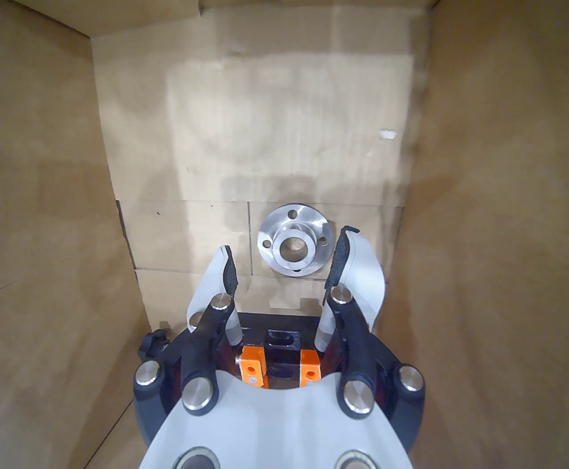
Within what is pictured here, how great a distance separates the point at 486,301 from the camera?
0.074 metres

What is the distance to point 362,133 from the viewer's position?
0.440 ft

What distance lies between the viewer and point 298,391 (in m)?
0.060

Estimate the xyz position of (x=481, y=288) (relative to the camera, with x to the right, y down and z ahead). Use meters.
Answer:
(0.077, 0.018, 0.077)

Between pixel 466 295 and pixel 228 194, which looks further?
pixel 228 194

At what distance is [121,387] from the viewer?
0.185 meters

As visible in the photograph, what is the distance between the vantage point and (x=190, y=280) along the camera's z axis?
0.194 metres

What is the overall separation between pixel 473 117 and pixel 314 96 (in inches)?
3.36

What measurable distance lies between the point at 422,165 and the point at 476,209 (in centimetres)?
5.3

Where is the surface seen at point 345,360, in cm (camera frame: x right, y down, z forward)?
(2.1, 3.8, 6.8)

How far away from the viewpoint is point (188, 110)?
14.2cm

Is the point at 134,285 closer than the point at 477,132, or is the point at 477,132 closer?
the point at 477,132

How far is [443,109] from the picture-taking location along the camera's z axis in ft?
0.327

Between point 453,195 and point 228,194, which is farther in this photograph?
point 228,194

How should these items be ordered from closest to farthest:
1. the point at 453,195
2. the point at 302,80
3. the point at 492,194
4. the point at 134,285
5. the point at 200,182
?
the point at 492,194 < the point at 453,195 < the point at 302,80 < the point at 200,182 < the point at 134,285

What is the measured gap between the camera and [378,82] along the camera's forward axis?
0.123 meters

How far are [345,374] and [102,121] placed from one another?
0.715 ft

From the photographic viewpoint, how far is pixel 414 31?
110mm

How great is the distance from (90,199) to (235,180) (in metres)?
0.107

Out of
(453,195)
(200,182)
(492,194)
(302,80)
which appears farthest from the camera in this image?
(200,182)

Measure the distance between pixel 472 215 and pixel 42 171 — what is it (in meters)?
0.225

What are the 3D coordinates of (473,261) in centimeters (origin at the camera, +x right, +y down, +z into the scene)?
(7.7, 0.8, 8.2)

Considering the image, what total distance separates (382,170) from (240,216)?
0.107 m
